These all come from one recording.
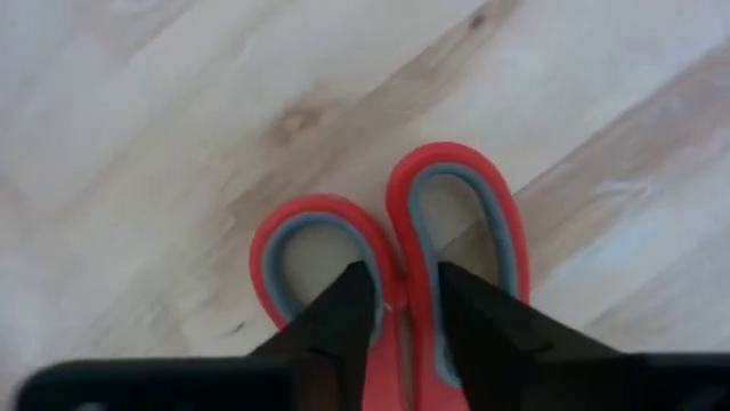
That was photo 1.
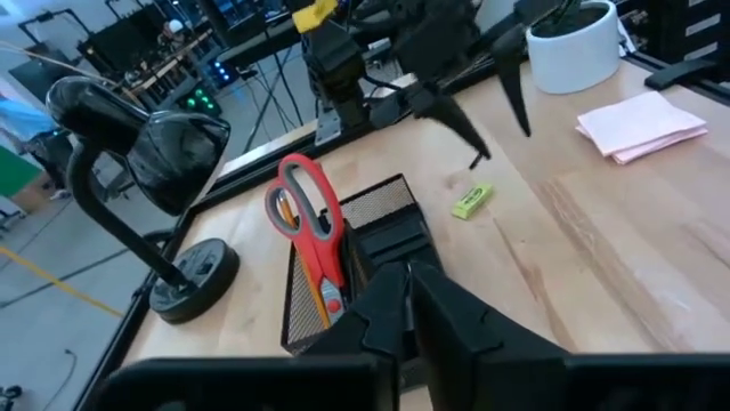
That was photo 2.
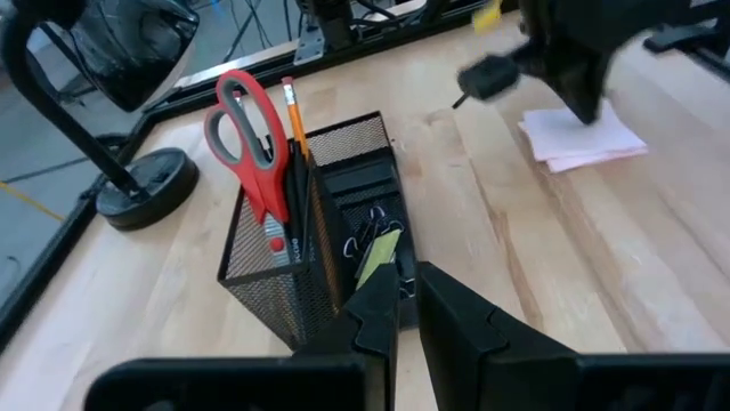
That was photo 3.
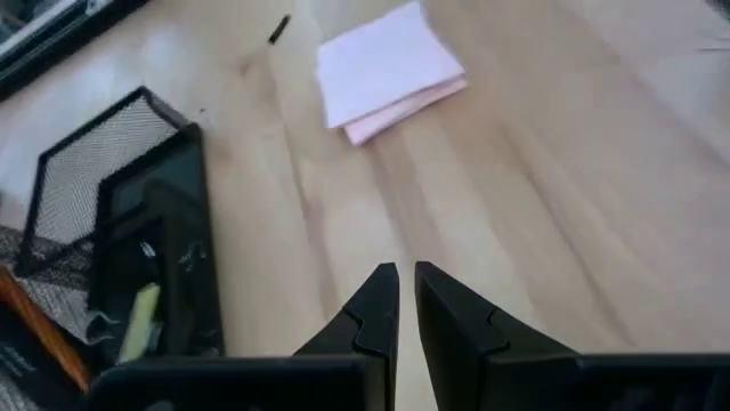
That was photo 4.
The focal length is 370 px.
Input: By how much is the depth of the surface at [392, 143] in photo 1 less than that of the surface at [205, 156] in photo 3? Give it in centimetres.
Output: 42.3 cm
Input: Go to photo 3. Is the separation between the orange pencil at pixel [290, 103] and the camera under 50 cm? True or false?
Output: true
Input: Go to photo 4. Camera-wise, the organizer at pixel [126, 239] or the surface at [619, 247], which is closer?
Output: the surface at [619, 247]
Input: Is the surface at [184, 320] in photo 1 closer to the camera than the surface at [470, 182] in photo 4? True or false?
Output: true
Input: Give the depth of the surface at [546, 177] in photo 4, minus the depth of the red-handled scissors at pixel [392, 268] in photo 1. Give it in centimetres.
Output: 8.2 cm
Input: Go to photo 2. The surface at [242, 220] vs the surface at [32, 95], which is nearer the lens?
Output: the surface at [242, 220]
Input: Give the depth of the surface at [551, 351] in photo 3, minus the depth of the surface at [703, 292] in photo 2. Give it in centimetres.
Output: -17.7 cm
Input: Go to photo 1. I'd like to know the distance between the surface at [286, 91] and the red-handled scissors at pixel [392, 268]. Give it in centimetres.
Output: about 4.8 cm
